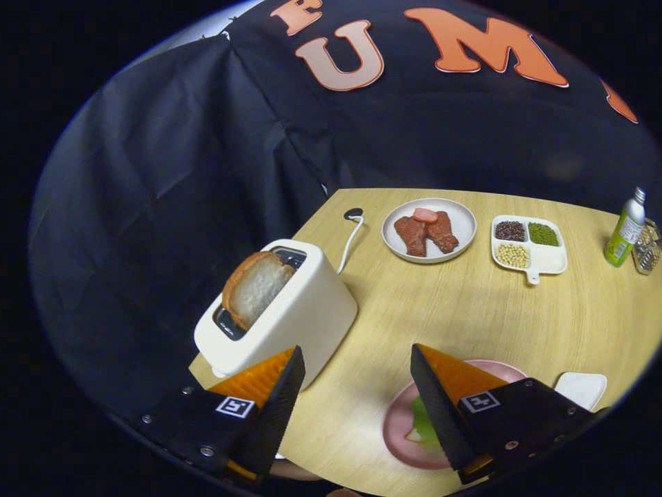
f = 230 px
(1) Which of pixel (329, 145) and the toaster seen at (294, 317) is at the front, depth-wise?
Solution: the toaster seen at (294, 317)
(2) Which of pixel (436, 395) and the pink plate seen at (394, 421) is at the front, depth-wise?
Solution: pixel (436, 395)
(3) Which of the table seen at (460, 317) and pixel (249, 338) is at the front, depth-wise?
Solution: pixel (249, 338)
(4) Which of pixel (530, 161) and pixel (502, 271) is at the front, depth-wise?
Solution: pixel (502, 271)
(5) Which of pixel (212, 392) and pixel (241, 269) is at the front, depth-wise?
Solution: pixel (212, 392)
(6) What is the direct line distance between the table seen at (460, 317) and the pink plate seen at (394, 421)? Measure in centimetres.
Solution: approx. 20.0 centimeters
(7) Quick check: how far is the toaster seen at (294, 317) from pixel (502, 271)? Measure in centimetres.
Solution: approx. 34.7 centimeters
